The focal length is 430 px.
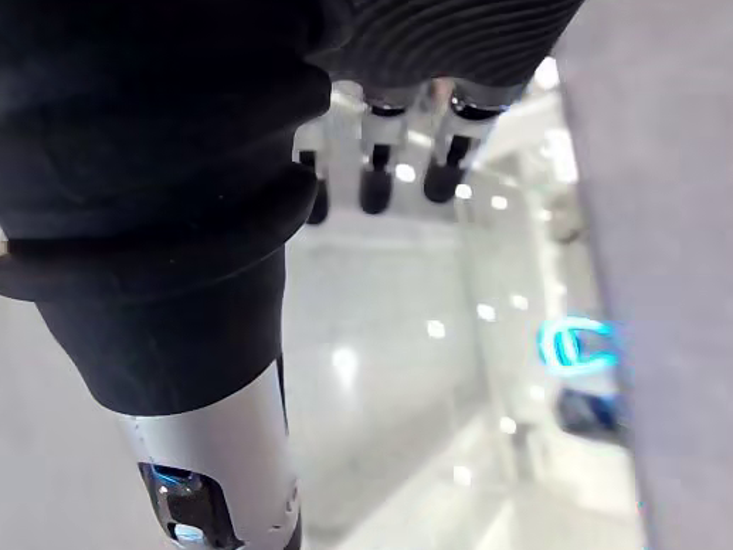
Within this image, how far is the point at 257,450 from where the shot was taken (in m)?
0.083

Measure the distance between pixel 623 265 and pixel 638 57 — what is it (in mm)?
158

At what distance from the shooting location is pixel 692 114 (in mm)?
312

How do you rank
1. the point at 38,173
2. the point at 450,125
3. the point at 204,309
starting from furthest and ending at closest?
the point at 450,125
the point at 204,309
the point at 38,173

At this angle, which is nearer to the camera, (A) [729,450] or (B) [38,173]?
(B) [38,173]

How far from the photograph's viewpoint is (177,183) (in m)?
0.051

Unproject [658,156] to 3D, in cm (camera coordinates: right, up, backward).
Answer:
(21.8, 8.9, -32.7)

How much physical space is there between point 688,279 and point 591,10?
0.222 meters

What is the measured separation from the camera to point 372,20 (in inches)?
2.61

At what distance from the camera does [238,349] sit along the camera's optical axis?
0.072 m

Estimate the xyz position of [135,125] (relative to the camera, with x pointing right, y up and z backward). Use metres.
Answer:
(-0.024, 0.016, -0.044)

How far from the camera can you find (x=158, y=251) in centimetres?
5.6

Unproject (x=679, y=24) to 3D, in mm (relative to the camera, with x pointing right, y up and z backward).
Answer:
(224, 180, -309)

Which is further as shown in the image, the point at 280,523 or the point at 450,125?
the point at 450,125

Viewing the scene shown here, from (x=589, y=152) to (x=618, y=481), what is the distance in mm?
270

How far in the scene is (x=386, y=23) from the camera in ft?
0.221

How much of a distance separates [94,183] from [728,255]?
386 mm

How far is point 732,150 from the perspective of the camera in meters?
0.301

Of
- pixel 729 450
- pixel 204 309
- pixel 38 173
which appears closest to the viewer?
pixel 38 173

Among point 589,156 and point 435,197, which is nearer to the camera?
point 435,197

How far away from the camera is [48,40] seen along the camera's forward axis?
36 millimetres

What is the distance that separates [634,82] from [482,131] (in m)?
0.247
